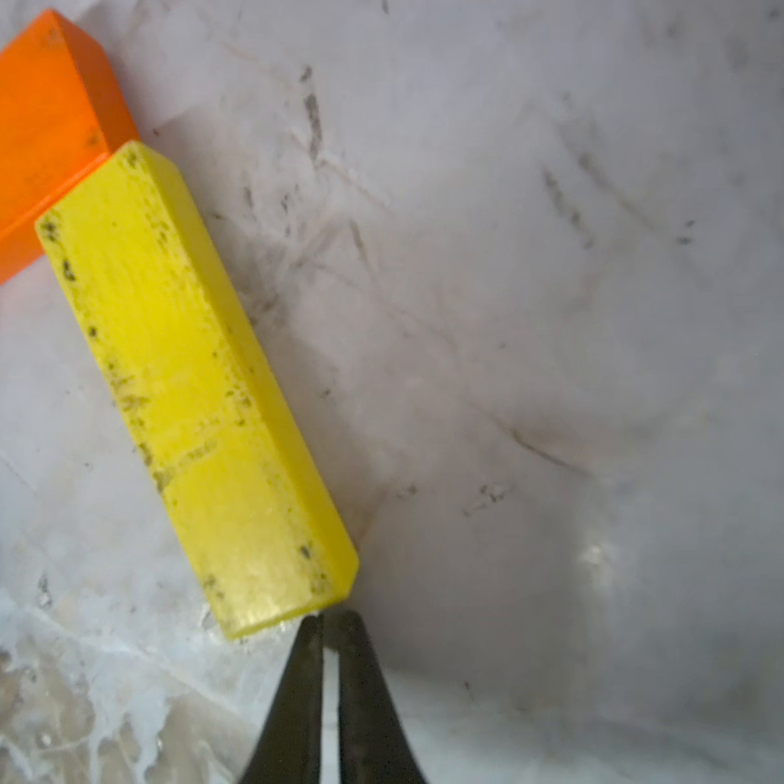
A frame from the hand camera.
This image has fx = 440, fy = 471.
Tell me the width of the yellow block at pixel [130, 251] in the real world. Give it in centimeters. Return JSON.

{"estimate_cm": 3.0}

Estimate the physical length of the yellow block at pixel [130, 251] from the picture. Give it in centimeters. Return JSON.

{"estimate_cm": 8.7}

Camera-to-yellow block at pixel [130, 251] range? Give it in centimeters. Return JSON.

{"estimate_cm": 8.3}

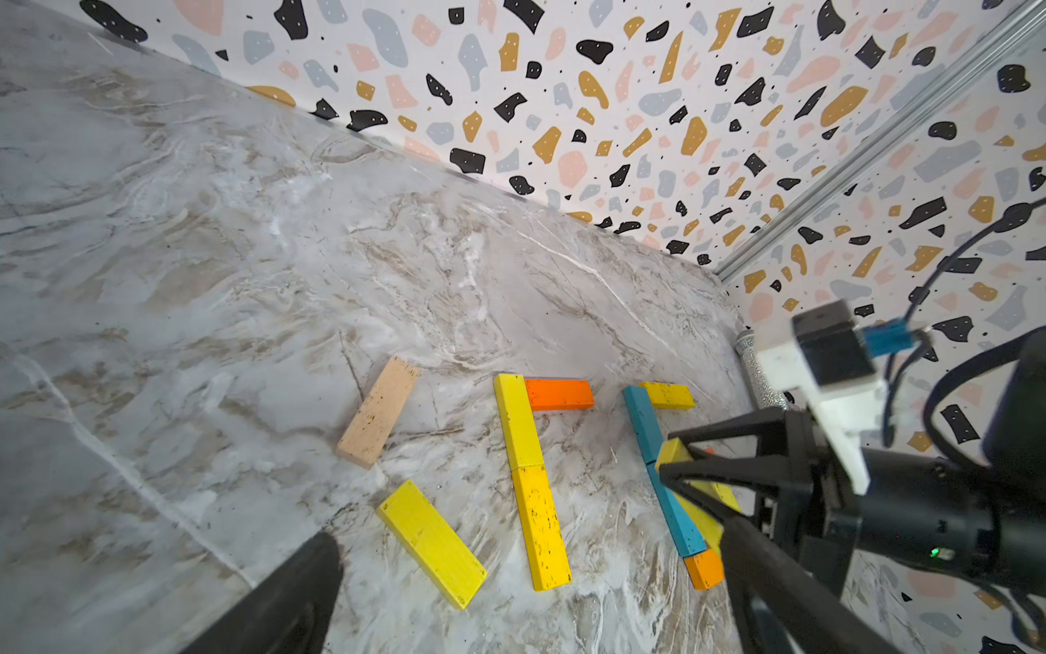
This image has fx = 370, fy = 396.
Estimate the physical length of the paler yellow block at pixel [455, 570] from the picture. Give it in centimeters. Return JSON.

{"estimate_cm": 8.8}

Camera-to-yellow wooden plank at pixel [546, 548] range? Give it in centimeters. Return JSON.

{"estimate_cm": 30.1}

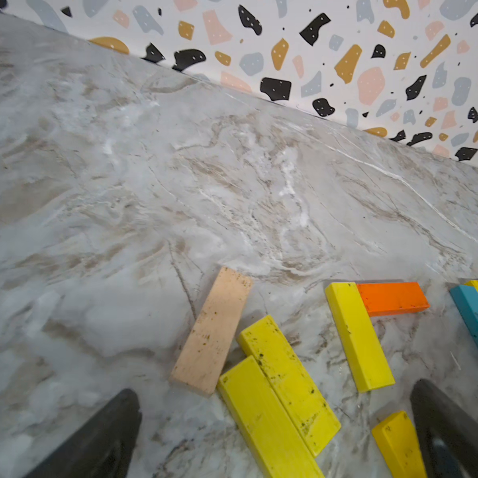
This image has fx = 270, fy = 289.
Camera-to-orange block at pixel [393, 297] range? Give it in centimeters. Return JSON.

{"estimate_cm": 27.5}

